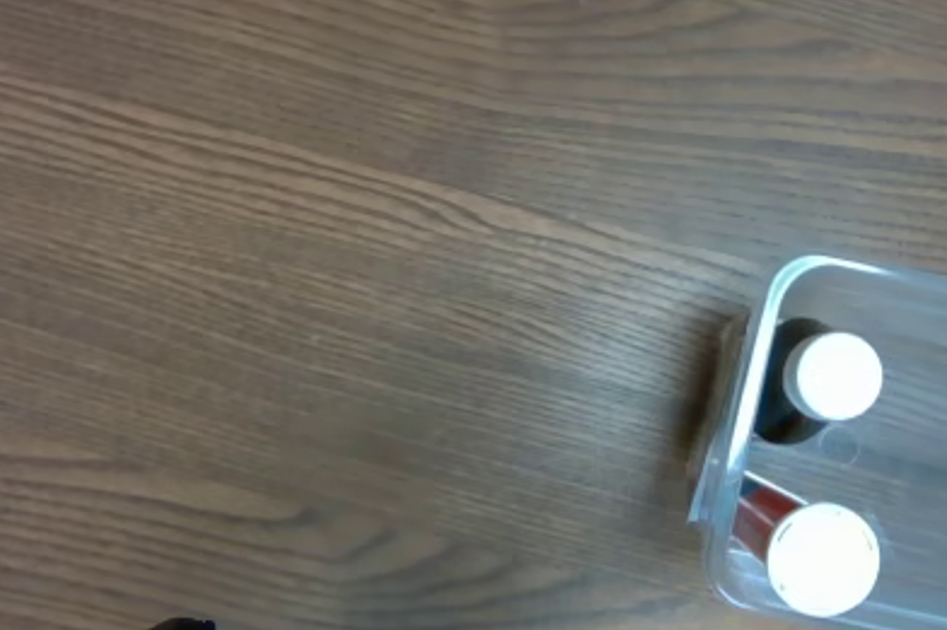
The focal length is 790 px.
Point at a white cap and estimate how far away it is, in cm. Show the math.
Position in the image: (822, 551)
Edges: (822, 503), (822, 616)
Size in the image = 616 − 503 = 113 px
Actual size ≈ 3.5 cm
Distance = focal length × actual size / size in the image = 790 × 3.5 / 113 = 24.5 cm
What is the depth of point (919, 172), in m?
0.384
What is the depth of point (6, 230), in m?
0.356
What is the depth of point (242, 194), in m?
0.363
